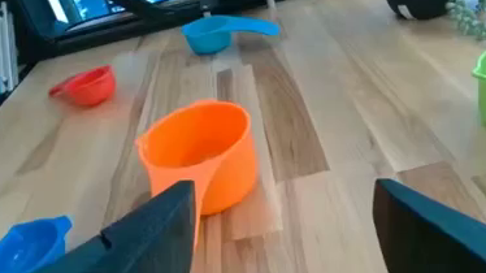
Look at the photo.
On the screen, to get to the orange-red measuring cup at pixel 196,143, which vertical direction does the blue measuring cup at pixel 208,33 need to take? down
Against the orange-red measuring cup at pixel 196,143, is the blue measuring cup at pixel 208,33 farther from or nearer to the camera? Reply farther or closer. farther
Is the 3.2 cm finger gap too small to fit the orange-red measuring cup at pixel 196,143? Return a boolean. True
